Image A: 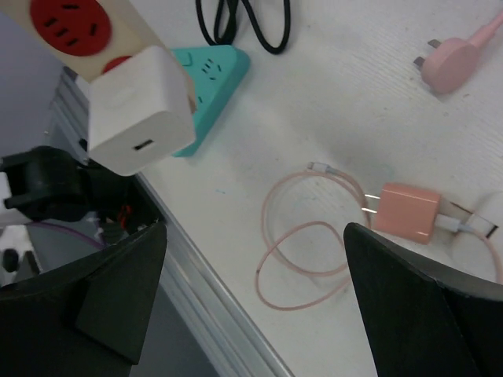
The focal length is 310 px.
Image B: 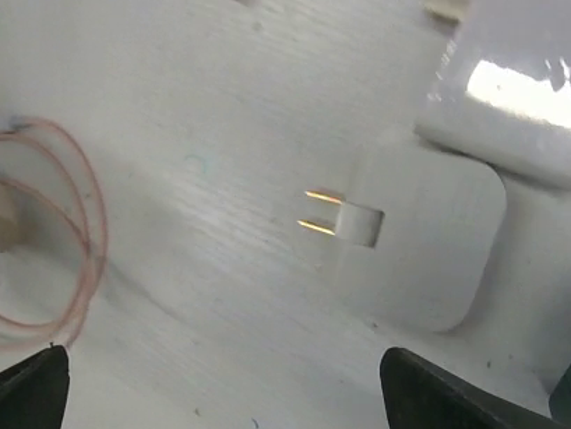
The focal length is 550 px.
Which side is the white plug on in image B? right
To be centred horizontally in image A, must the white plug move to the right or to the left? right
